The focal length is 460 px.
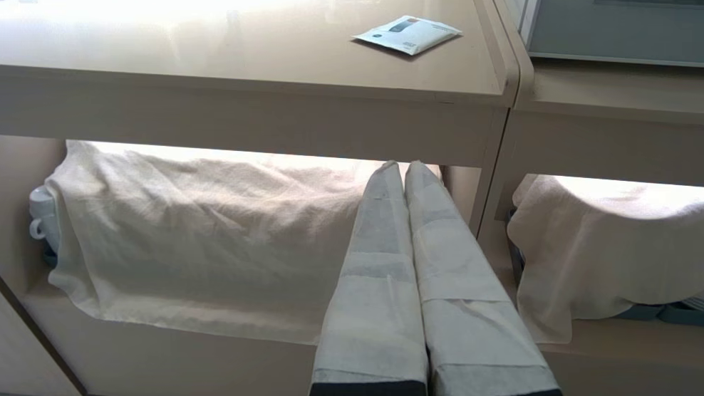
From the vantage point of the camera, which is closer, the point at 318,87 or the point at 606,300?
the point at 318,87

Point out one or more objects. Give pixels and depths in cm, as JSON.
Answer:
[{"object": "white cloth", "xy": [206, 227], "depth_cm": 86.2}]

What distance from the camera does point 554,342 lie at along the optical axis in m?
0.84

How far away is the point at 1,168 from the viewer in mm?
835

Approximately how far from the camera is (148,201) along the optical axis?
879 millimetres

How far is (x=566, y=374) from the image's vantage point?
2.848ft

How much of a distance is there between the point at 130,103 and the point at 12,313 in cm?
62.7

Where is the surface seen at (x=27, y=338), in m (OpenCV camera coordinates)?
(-0.679, 0.294, 0.969)

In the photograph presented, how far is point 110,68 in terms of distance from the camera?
55.3 centimetres

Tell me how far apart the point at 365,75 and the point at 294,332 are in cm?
52.9

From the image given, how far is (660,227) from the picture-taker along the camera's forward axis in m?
0.75

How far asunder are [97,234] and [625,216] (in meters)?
0.95

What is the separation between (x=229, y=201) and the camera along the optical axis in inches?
34.03

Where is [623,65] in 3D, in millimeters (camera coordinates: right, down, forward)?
(341, -166, 571)

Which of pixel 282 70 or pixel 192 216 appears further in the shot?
pixel 192 216

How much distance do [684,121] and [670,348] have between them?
1.768 ft

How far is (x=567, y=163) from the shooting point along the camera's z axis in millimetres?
565
